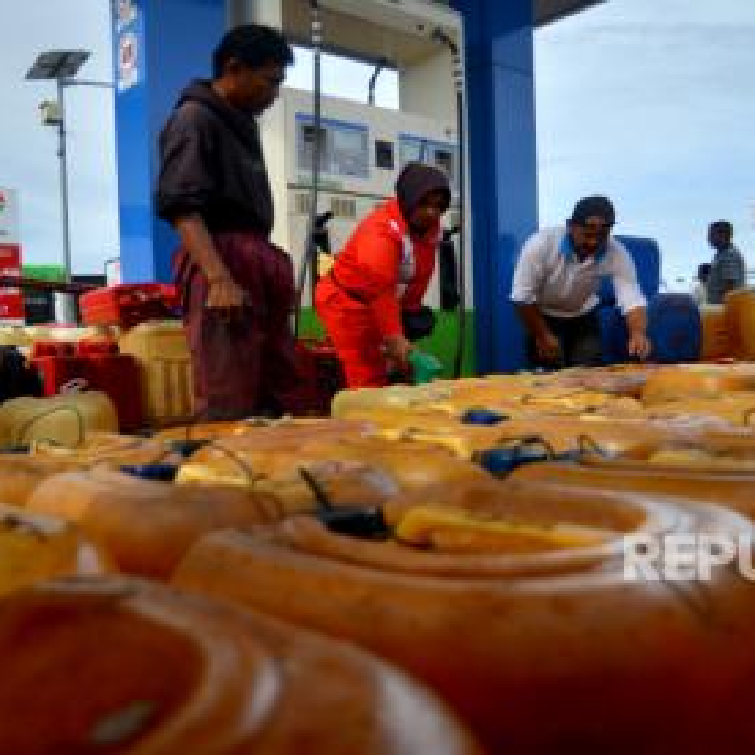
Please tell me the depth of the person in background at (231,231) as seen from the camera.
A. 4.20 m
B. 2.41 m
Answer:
A
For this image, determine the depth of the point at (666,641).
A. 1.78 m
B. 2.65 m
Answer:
A
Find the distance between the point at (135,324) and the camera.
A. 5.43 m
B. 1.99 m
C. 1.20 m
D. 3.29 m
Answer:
A
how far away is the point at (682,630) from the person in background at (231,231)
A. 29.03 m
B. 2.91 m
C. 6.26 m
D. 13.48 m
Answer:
B
